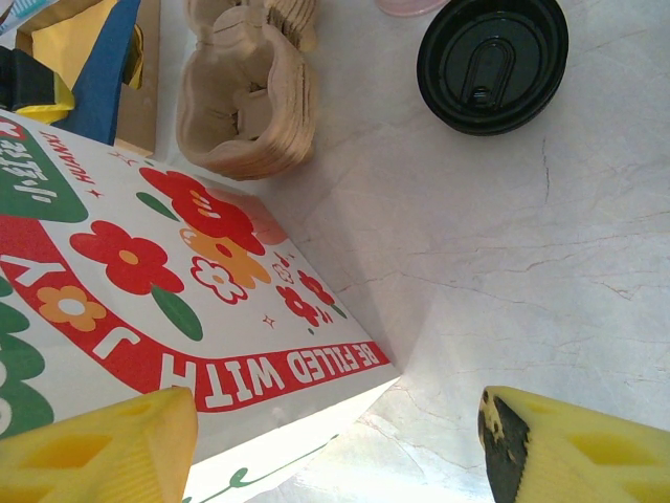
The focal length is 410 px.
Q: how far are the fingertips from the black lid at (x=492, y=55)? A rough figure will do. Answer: 268 millimetres
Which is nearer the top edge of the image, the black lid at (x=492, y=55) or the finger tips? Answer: the black lid at (x=492, y=55)
